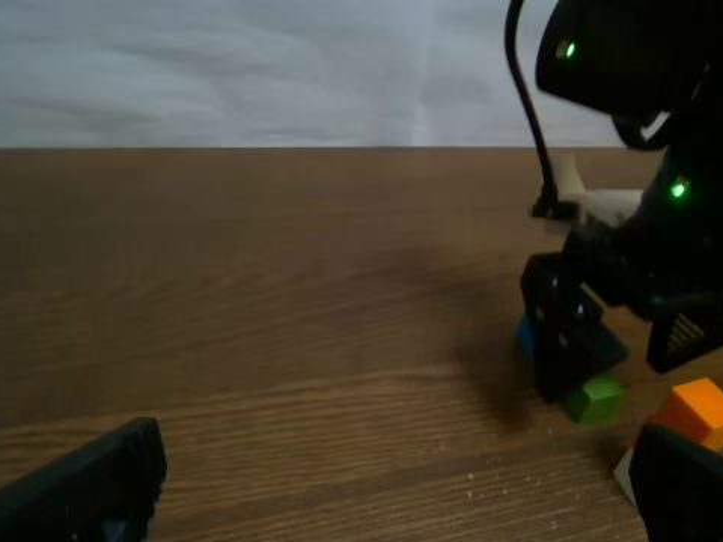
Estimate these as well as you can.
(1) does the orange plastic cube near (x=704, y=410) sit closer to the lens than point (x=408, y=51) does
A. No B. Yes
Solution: B.
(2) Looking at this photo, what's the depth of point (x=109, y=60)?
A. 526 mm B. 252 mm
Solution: A.
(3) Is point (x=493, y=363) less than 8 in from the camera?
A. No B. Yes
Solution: A.
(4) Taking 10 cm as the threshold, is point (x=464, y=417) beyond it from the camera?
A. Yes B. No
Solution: A.
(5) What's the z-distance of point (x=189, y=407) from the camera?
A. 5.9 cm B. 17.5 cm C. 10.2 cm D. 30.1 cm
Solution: D.
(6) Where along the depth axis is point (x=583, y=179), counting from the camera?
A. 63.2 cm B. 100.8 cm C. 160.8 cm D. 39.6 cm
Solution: A.
